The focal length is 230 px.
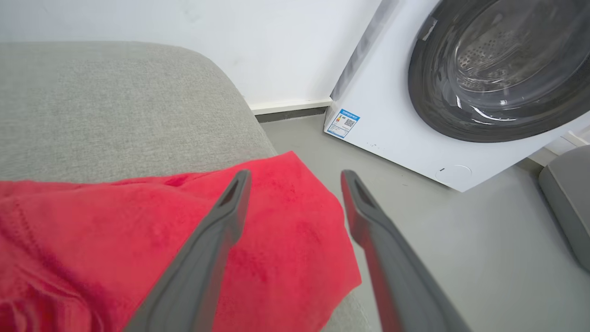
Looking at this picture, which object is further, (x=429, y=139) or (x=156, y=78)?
(x=429, y=139)

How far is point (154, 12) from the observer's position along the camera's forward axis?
1.252 feet

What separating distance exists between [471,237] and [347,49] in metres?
0.761

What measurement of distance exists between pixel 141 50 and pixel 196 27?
200 mm

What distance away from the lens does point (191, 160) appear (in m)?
0.199

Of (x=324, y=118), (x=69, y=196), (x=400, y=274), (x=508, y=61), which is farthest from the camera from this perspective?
(x=324, y=118)

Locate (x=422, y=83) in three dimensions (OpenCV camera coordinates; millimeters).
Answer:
(330, -213, 581)

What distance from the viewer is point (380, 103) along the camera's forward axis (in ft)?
2.206

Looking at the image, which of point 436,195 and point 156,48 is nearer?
point 156,48

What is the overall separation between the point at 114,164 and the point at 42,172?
0.138 ft

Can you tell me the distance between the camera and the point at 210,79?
0.286 m

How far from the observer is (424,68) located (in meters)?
0.547

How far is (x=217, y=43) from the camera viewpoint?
0.475 metres

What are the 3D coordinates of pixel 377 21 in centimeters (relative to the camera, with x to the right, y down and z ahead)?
(21.3, -37.2, 57.5)

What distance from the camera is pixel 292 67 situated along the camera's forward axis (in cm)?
62.0

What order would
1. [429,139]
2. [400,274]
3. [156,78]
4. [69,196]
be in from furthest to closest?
[429,139] → [156,78] → [69,196] → [400,274]

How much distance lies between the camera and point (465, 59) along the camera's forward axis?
1.729 ft

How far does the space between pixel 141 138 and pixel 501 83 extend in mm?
764

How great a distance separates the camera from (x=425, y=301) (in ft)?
0.183

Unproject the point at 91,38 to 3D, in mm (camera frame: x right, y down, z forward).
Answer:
(-343, -214, 362)

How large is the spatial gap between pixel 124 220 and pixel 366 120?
0.700 m

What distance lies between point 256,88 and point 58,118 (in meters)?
0.485

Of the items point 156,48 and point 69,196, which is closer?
point 69,196
